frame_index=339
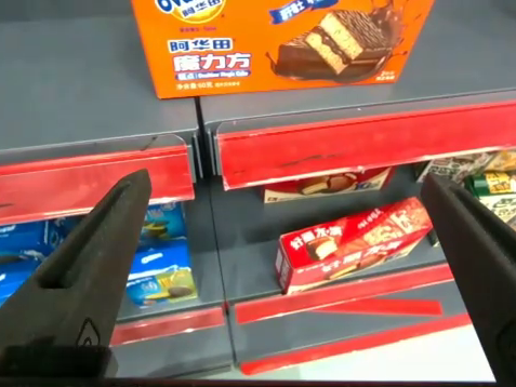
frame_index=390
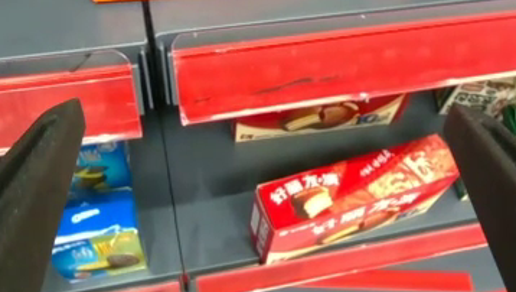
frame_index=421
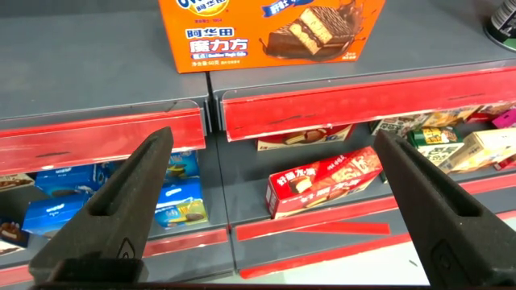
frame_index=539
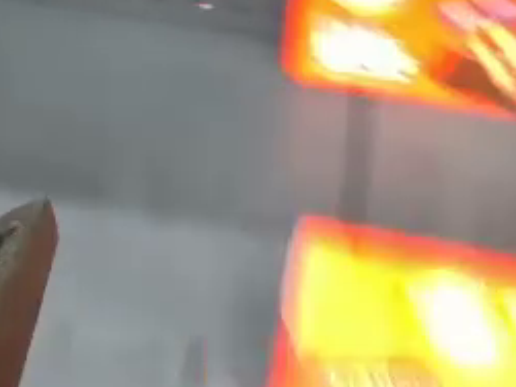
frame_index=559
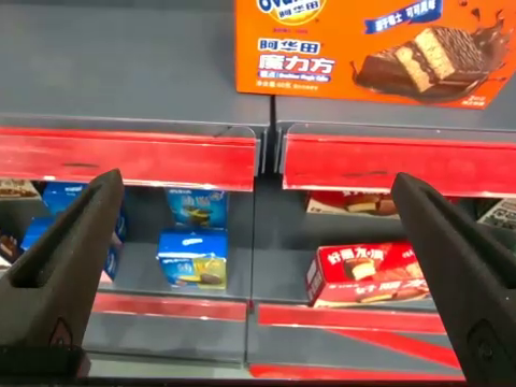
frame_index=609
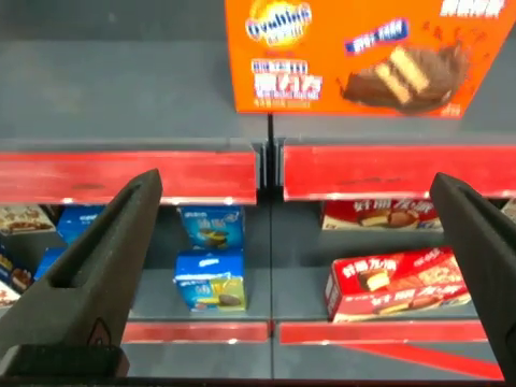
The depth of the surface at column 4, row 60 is 0.335 meters.
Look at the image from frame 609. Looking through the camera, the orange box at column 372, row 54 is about 0.242 meters away.
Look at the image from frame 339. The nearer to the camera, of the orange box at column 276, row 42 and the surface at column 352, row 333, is the orange box at column 276, row 42.
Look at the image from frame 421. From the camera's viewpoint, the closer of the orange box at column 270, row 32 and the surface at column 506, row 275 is the surface at column 506, row 275.
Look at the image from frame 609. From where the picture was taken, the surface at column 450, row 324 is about 0.580 meters away.
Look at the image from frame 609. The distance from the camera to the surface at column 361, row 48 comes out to 0.240 meters.
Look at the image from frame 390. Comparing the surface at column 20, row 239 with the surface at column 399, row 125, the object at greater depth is the surface at column 399, row 125.
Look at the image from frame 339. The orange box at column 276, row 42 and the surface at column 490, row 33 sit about 0.227 meters from each other.
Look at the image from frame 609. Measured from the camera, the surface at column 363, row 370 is 0.863 meters away.
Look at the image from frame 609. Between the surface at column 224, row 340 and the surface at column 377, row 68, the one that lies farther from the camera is the surface at column 224, row 340.
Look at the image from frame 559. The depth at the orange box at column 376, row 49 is 0.233 meters.
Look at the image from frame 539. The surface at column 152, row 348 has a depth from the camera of 0.315 meters.
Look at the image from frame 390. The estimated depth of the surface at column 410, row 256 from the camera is 0.666 meters.
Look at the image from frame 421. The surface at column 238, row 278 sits 0.844 meters from the camera.
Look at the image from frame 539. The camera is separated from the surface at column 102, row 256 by 0.345 meters.
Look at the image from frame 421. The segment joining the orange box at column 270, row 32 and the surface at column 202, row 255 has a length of 0.745 meters.
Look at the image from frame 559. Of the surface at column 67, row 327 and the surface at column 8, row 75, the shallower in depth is the surface at column 67, row 327.
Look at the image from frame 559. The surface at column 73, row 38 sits 0.290 meters from the camera.
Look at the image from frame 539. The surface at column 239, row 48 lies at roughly 0.448 meters from the camera.
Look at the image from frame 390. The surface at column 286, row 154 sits 0.684 meters from the camera.
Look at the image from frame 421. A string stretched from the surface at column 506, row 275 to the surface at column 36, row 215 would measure 0.591 meters.
